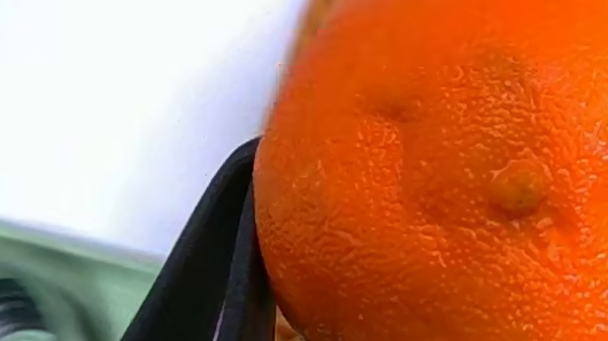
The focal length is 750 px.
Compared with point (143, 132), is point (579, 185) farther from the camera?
No
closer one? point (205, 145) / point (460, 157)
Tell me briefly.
Pretty sure it's point (460, 157).
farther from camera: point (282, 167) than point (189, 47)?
No
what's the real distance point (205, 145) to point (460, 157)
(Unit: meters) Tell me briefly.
They're about 0.283 metres apart.
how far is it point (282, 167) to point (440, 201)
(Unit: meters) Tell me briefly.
Roughly 0.023 metres.
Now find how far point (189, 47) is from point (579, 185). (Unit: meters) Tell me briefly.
Around 0.323 metres.
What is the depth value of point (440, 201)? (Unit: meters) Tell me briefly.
Roughly 0.084 metres.
